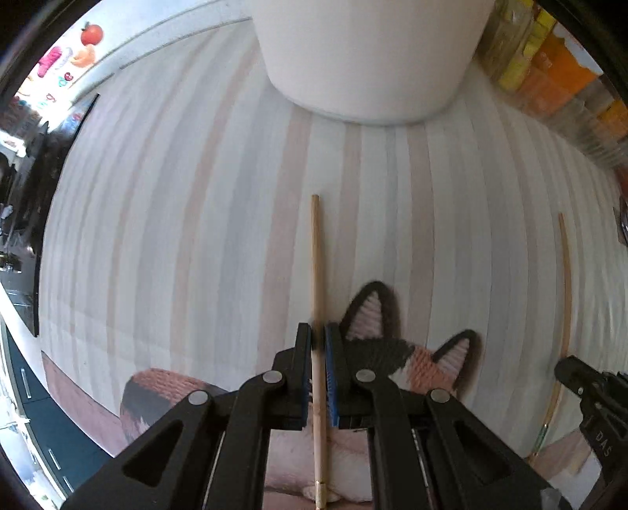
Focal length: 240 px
point (121, 258) depth estimate	12.7 cm.
lens-to-point (208, 158) distance	13.0 cm.
point (398, 248) z-depth	12.0 cm.
point (445, 349) depth estimate	11.5 cm.
